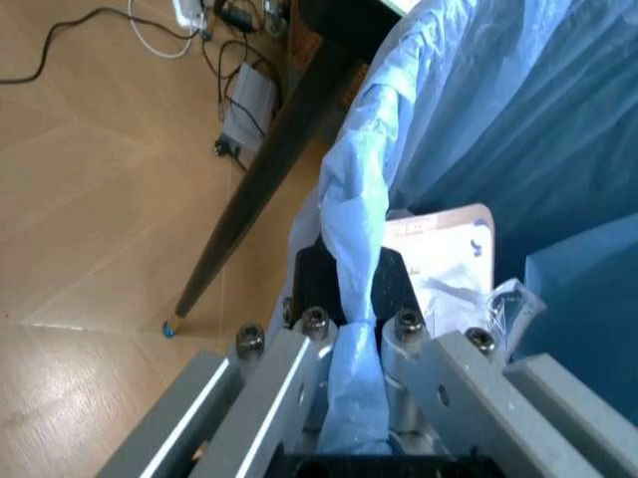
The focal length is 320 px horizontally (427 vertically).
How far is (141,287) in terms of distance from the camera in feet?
2.50

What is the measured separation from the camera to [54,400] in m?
0.62

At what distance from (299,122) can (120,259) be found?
609mm

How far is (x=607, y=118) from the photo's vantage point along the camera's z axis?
0.531 feet

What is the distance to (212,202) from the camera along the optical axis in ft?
3.03

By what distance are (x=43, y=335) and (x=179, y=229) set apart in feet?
1.07

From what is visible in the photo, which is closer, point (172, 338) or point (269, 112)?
point (172, 338)

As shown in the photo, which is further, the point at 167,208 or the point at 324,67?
the point at 167,208

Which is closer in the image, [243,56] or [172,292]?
[172,292]

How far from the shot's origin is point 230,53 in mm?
1118

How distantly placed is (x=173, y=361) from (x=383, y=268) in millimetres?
756

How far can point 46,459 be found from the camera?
593 mm

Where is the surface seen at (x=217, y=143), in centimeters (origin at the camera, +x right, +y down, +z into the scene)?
(-29.8, -22.4, 96.7)

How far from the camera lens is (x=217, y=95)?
104.2 cm

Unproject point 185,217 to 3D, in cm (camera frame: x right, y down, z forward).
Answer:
(-35.4, -5.1, 87.0)

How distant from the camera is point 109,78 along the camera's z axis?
875 millimetres

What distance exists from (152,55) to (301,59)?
456 millimetres

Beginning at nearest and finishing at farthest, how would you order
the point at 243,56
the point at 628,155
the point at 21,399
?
the point at 628,155, the point at 21,399, the point at 243,56

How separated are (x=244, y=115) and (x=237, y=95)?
0.186 feet

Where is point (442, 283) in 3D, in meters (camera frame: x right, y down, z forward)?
(0.074, 0.018, 0.189)

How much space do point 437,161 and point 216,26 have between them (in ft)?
3.73

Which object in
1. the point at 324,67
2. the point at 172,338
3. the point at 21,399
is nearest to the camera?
the point at 324,67

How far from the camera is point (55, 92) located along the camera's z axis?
0.80 metres
